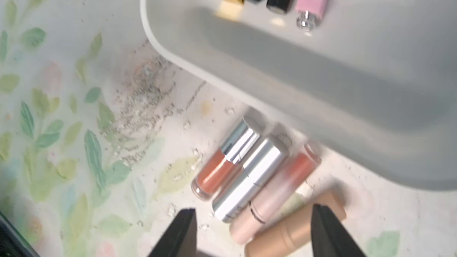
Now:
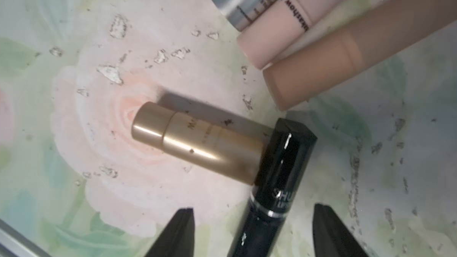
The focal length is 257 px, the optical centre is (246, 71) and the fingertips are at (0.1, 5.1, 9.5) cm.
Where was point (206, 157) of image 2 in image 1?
out of view
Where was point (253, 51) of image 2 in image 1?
[236, 236]
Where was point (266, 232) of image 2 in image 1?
out of view
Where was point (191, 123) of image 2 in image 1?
out of view
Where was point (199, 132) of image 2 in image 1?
out of view
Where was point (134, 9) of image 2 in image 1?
[179, 200]
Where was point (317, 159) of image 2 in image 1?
out of view
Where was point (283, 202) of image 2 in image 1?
out of view
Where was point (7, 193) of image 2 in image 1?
out of view
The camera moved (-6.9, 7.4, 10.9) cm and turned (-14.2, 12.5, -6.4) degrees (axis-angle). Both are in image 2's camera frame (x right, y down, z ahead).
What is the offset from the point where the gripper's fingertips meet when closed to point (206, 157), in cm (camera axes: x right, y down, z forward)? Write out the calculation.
In image 1: out of view, so can't triangulate
Estimated depth ≈ 11.9 cm
Right of the camera ≈ -1.9 cm
Down from the camera ≈ 3.7 cm
Offset = (right, down, depth) - fingertips = (-1.9, 3.7, 11.9) - (0.1, 5.1, 9.5) = (-2.0, -1.4, 2.4) cm
Between the fingers? no
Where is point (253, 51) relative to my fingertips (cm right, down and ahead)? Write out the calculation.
In image 1: (236, 236)
Lens distortion: small, but non-square pixels can throw off triangulation
Estimated depth ≈ 11.3 cm
Right of the camera = (x - centre x) * depth / focal length = (253 - 246) * 11.3 / 257 = 0.3 cm
Down from the camera = (y - centre y) * depth / focal length = (51 - 71) * 11.3 / 257 = -0.9 cm
Offset = (right, down, depth) - fingertips = (0.3, -0.9, 11.3) - (0.1, 5.1, 9.5) = (0.2, -6.0, 1.8) cm
Between the fingers? no
